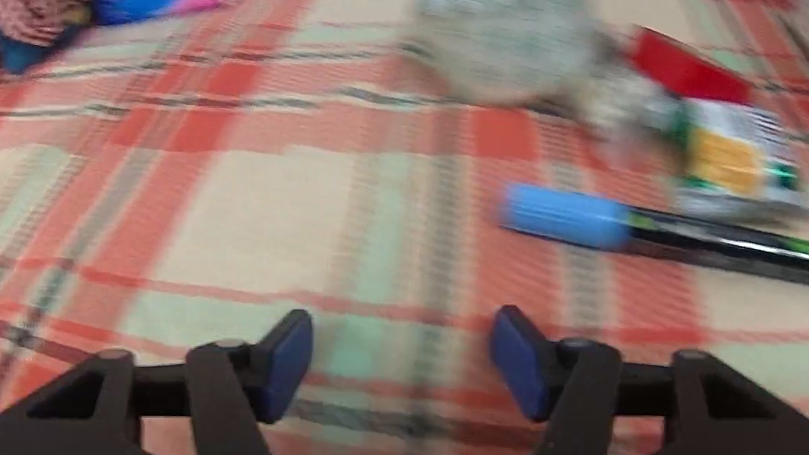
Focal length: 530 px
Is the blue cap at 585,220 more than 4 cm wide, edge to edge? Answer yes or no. no
